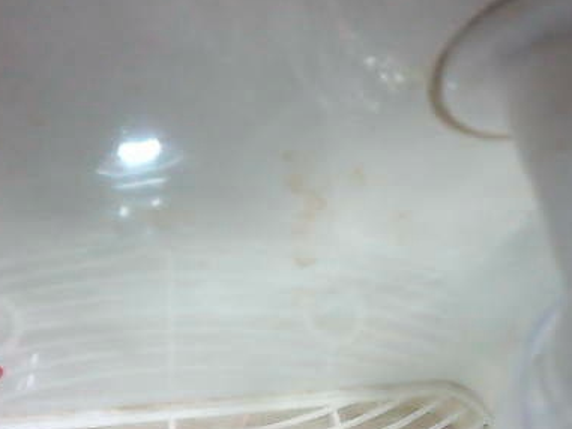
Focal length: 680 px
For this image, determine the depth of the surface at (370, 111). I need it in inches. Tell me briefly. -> Close to 3.9 inches.
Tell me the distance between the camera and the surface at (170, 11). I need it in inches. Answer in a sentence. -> The camera is 3.1 inches from the surface at (170, 11).
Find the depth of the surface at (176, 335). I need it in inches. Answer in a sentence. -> Its depth is about 6.8 inches.
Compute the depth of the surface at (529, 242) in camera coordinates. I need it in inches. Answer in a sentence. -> I'd say 5.8 inches.
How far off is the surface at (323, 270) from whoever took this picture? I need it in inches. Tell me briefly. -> About 5.8 inches from the camera.
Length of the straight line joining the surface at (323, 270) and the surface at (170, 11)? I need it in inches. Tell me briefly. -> Roughly 3.2 inches.
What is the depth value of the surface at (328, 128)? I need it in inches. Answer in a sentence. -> It's about 4.0 inches away.
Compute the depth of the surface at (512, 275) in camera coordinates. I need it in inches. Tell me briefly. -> Somewhere near 6.4 inches.
